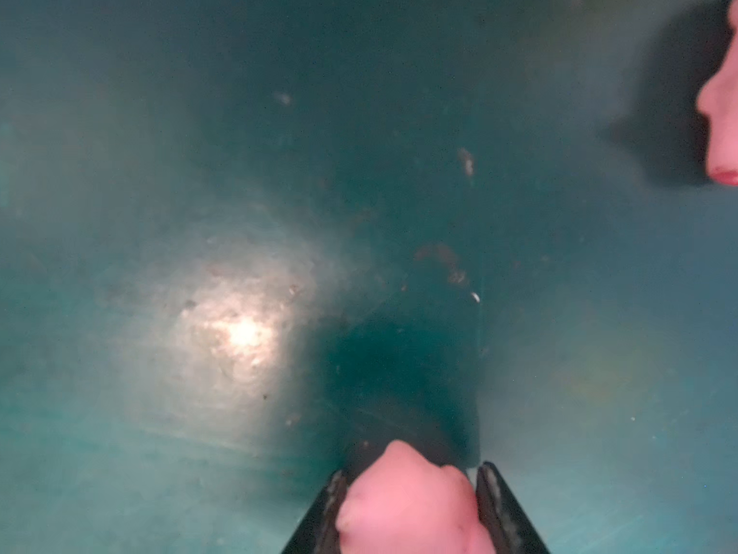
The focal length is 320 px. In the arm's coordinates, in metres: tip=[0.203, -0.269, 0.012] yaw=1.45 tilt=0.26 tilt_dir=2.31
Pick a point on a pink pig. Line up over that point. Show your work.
Pink pig: pixel (407, 506)
Where the gripper would land: (411, 472)
Gap right in the picture ≈ -0.002 m
Gap up in the picture ≈ 0.003 m
Picture right, in the arm's axes = (cos(yaw), sin(yaw)) = (cos(1.45), sin(1.45)) = (0.121, 0.993)
Picture up, in the arm's axes = (-sin(yaw), cos(yaw)) = (-0.993, 0.121)
Move = gap right × picture right + gap up × picture up = -0.002 × (0.121, 0.993) + 0.003 × (-0.993, 0.121) = (-0.003, -0.002) m
New position = tip + move = (0.203, -0.269) + (-0.003, -0.002) = (0.200, -0.271) m
Length of the move = √((-0.003)² + (-0.002)²) = 0.004 m
Lined up before the move (within 0.02 m)? 0.004 < 0.02, so yes
